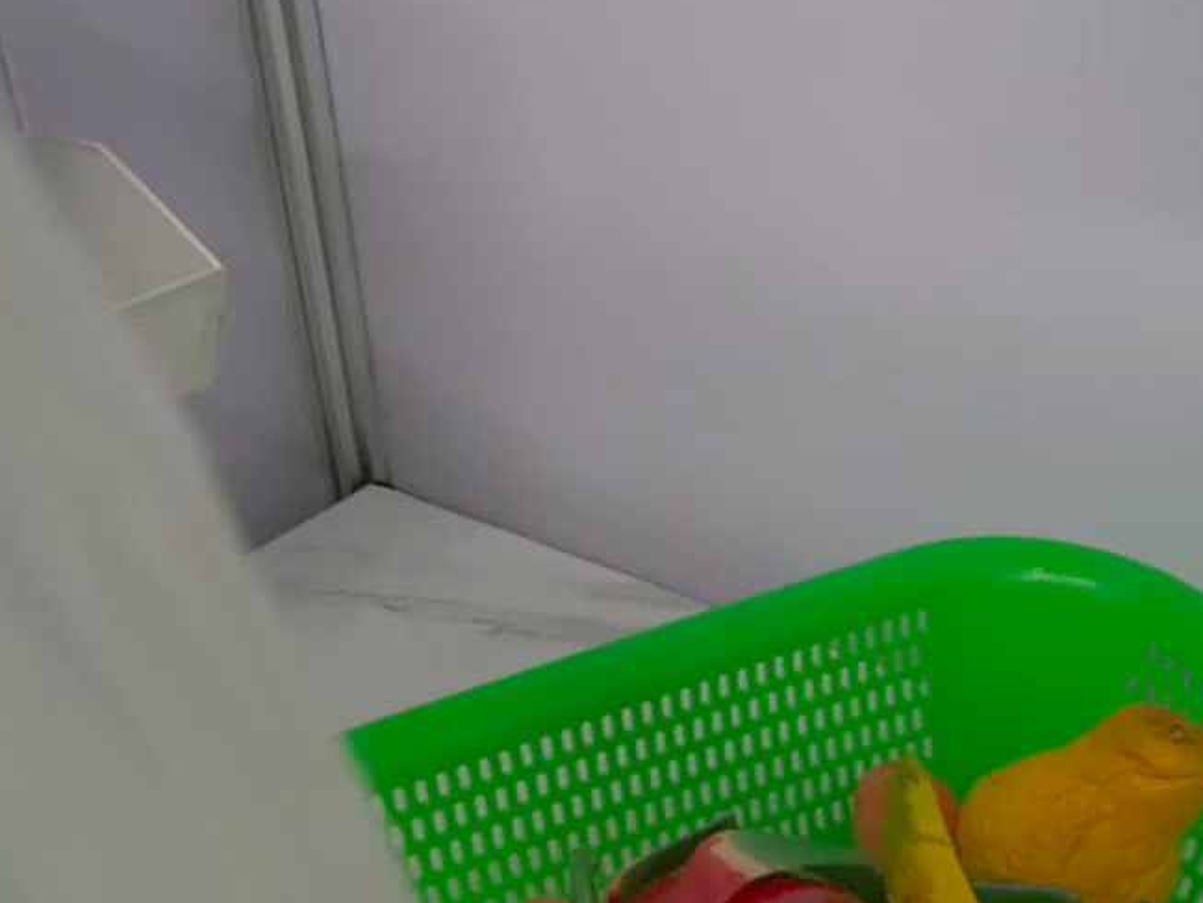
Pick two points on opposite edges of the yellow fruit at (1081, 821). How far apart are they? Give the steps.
Real span ≈ 5.2 cm
Edge pixels: (1062, 888), (1113, 717)
Span in pixels = sqrt((1113 - 1062)^2 + (888 - 717)^2) = 178 px
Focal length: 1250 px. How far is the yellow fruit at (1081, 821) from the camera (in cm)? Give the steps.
Depth = focal length * real span / span in pixels = 1250 * 5.2 / 178 = 36.5 cm
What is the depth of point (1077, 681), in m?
0.43
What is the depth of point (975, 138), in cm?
46.2
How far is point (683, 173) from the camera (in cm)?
55.7
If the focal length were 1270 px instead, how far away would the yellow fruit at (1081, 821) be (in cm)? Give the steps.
Depth = focal length * real span / span in pixels = 1270 * 5.2 / 178 = 37.1 cm
